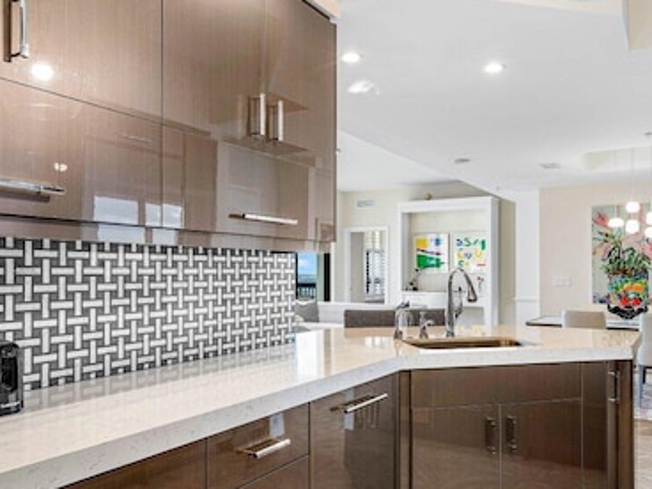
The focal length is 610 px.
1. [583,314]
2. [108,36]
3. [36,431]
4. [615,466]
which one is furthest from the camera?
[583,314]

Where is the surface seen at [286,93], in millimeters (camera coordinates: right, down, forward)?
(-138, -532, 2185)

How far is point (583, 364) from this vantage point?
2577mm

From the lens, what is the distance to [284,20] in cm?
222

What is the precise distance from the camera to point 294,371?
1953 mm

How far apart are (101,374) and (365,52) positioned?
205 centimetres

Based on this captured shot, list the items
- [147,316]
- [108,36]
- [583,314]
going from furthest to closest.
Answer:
1. [583,314]
2. [147,316]
3. [108,36]

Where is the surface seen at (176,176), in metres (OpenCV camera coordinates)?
(-0.42, -0.19, 1.75)

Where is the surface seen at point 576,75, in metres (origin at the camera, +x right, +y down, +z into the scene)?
(1.42, -0.95, 3.43)

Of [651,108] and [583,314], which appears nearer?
[651,108]

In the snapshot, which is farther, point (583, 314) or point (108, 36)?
point (583, 314)

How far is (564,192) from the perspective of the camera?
25.2ft

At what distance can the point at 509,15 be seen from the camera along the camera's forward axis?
2644mm

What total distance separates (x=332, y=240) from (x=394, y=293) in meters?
7.51

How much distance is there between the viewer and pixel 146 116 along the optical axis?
5.44 feet

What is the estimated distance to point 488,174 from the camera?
22.1ft

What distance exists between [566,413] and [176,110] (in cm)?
198

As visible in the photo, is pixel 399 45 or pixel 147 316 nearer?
pixel 147 316

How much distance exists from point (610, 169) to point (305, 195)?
533 cm

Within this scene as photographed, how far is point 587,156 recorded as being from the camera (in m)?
6.40

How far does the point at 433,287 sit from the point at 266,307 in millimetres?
7305

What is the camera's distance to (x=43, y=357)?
5.66 feet

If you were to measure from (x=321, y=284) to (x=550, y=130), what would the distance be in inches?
257
